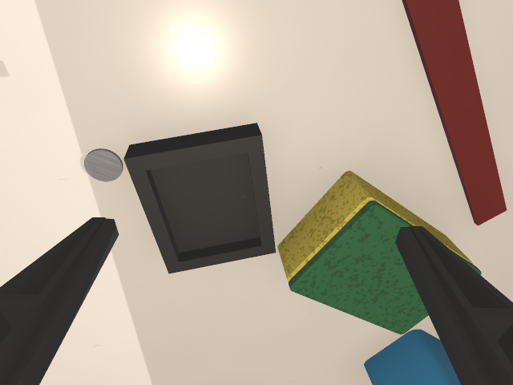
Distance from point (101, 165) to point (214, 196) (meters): 0.060
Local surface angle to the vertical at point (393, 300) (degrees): 90
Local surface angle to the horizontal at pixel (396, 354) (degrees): 90
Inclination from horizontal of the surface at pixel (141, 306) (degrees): 0
